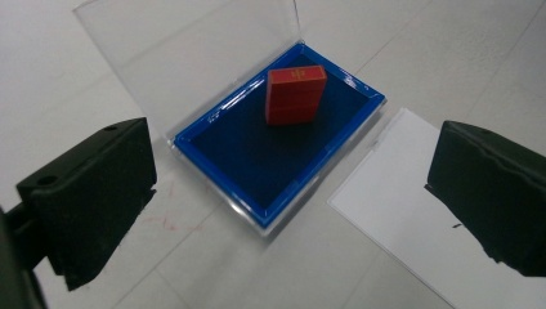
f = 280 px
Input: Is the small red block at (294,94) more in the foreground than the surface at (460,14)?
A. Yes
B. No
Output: A. Yes
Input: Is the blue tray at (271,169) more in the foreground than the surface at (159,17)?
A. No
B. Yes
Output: B. Yes
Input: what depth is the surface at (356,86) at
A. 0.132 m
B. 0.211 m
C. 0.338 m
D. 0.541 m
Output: B. 0.211 m
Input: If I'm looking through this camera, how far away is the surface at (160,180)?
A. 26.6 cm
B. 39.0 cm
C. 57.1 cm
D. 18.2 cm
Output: D. 18.2 cm
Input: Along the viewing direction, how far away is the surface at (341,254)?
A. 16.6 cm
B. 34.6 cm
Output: A. 16.6 cm
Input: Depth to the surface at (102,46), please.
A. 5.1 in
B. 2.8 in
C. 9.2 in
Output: C. 9.2 in
